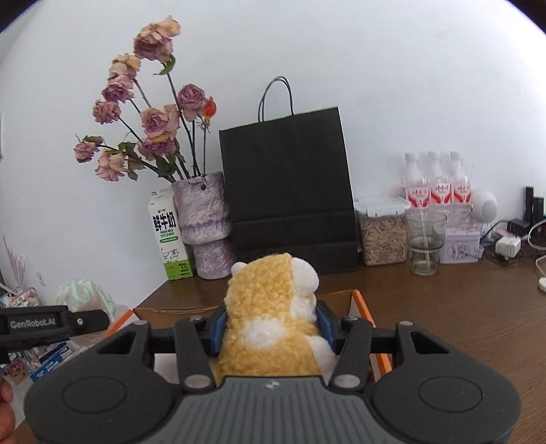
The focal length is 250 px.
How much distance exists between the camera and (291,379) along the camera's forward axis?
5.7 cm

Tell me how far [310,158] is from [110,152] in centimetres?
41.6

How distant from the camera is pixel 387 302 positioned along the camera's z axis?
1.224 feet

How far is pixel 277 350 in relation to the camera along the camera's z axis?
0.091m

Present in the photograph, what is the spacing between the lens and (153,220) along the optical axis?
0.581 metres

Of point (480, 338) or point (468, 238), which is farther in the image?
point (468, 238)

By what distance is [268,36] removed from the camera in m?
0.463

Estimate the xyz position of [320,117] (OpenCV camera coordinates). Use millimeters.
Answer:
(87, -240, 422)

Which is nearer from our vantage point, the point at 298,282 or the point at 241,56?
the point at 298,282

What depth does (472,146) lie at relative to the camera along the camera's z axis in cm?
44.7

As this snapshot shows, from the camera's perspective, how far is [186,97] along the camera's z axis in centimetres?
39.0

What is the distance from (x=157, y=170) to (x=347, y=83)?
1.564 ft

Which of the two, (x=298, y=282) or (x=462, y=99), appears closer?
(x=298, y=282)

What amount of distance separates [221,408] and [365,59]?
0.655 metres

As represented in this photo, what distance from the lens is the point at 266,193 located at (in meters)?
0.499

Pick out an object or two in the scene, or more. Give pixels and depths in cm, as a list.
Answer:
- fluffy yellow-and-white plush toy (273, 307): 10.7 cm

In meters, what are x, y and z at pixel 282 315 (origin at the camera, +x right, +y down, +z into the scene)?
(0.004, 0.029, 0.104)

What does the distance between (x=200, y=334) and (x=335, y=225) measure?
42.2 centimetres
